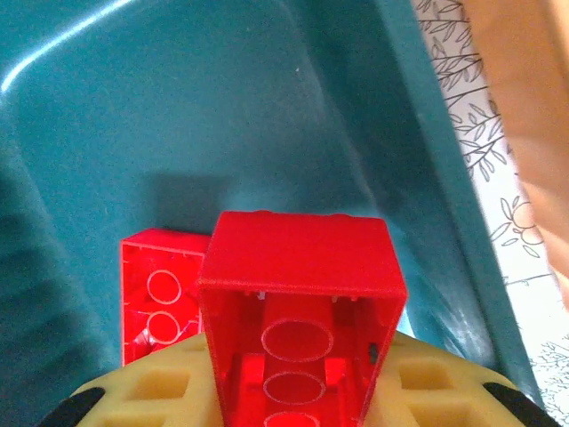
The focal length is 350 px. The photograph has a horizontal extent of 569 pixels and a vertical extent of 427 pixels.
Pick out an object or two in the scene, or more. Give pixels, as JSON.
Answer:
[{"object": "red lego", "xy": [302, 294]}]

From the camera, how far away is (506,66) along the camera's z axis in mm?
109

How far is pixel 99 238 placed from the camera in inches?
5.80

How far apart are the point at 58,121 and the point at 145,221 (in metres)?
0.054

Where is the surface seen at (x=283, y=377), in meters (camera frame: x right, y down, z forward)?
(-0.001, 0.037, 0.078)

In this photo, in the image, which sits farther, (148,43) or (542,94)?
(148,43)

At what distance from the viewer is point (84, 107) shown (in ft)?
0.451

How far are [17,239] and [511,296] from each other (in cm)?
19.7

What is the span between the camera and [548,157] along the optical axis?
4.32 inches

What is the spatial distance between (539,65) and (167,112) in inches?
4.96

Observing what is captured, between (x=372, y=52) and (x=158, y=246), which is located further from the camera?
(x=158, y=246)

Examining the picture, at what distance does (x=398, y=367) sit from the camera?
69 millimetres

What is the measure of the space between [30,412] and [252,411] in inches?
4.04

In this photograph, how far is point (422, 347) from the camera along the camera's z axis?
0.077 m

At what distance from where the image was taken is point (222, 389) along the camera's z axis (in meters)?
0.065

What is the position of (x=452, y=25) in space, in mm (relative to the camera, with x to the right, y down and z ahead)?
(55, -63, 115)

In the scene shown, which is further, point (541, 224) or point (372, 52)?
point (541, 224)

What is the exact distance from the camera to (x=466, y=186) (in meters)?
0.061
